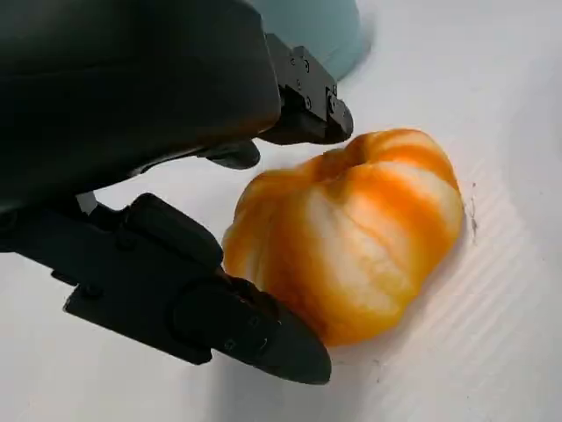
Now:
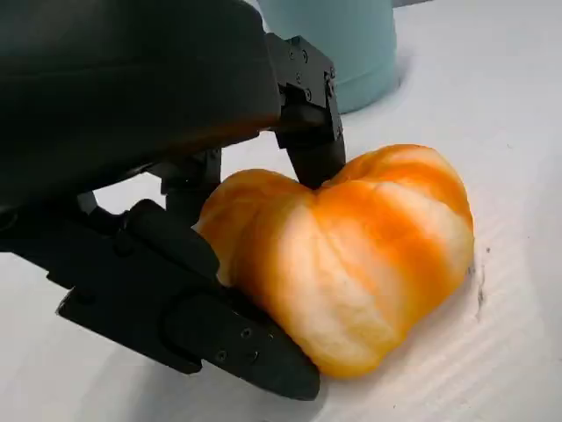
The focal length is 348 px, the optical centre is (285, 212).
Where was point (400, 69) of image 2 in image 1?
[367, 32]
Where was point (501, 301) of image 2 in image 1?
[492, 223]
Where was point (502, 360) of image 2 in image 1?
[500, 268]
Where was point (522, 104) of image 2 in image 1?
[481, 47]
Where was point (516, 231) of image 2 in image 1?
[494, 163]
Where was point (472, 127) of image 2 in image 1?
[442, 79]
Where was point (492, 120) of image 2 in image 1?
[458, 68]
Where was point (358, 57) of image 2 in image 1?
[326, 37]
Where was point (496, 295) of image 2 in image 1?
[487, 220]
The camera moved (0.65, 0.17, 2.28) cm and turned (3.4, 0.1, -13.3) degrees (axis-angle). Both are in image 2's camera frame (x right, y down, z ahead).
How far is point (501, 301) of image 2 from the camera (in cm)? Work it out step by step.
Same point in image 1: (492, 223)
Lens distortion: small
With the camera's turn undone = (492, 223) rotated by (-3.4, -0.1, 13.3) degrees = (482, 291)
Disparity in x = 482 − 501 = -19 px
Pixels from centre = 482 − 285 = 197 px
Depth = (focal length × move right − pixels from centre × move ahead) / disparity = (348 × 0.65 − 197 × 2.28) / (-19) = (226.2 − 449.16) / (-19) = -222.96 / (-19) = 11.7 cm
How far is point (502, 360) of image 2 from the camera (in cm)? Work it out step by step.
Same point in image 1: (500, 268)
Lens distortion: small
With the camera's turn undone = (500, 268) rotated by (-3.4, -0.1, 13.3) degrees = (481, 338)
Disparity in y = 338 − 360 = -22 px
Pixels from centre = 338 − 212 = 126 px
Depth = (focal length × move down − pixels from centre × move ahead) / disparity = (348 × 0.17 − 126 × 2.28) / (-22) = (59.16 − 287.28) / (-22) = -228.12 / (-22) = 10.4 cm
